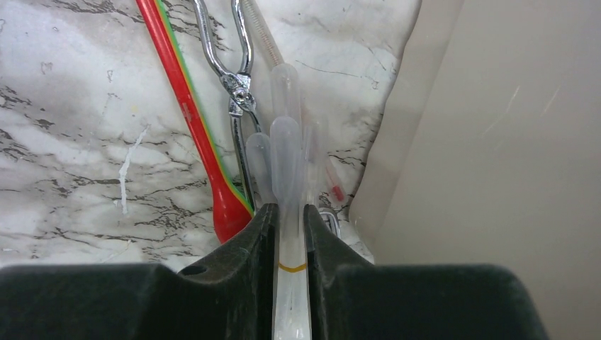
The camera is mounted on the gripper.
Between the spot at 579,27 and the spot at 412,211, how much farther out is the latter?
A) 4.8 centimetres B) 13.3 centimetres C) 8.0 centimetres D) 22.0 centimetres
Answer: A)
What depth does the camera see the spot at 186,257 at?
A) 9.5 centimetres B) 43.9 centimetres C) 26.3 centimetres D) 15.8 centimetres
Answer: D)
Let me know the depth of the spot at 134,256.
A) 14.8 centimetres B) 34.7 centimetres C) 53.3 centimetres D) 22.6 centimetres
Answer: A)
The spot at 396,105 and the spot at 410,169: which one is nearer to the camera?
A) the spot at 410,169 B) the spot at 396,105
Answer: A)
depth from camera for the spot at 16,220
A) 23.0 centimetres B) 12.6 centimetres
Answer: B)
